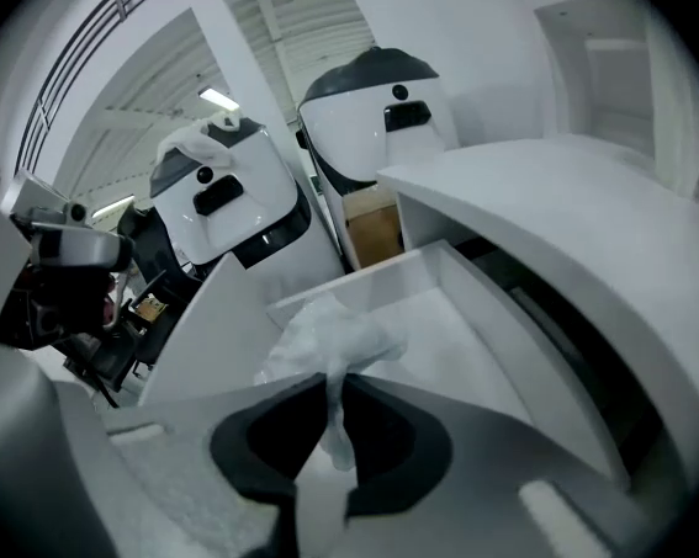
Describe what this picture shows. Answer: A gripper with black fingers holds a crumpled, whitish piece of thin material over an open white drawer, with two white and dark grey machines standing behind it.
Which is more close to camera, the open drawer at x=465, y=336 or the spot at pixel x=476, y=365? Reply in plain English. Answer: The spot at pixel x=476, y=365.
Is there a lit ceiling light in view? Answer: Yes, a bright light is visible on the ceiling in the background.
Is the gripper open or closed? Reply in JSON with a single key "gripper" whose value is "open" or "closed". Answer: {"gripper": "closed"}
